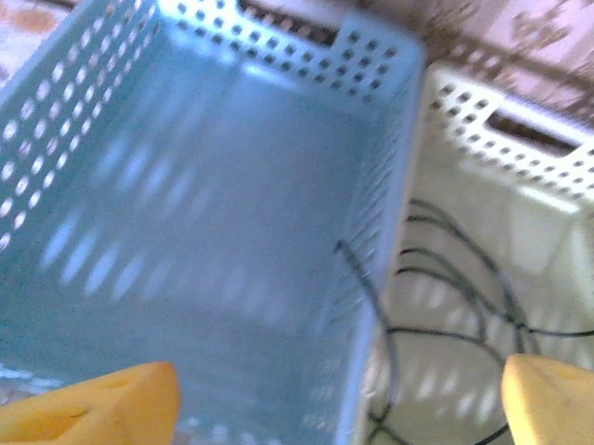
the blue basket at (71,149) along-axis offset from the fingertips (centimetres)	18.4
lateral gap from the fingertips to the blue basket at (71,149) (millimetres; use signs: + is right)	-171
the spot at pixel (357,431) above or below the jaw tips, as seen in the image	below
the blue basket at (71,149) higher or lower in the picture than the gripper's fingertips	higher
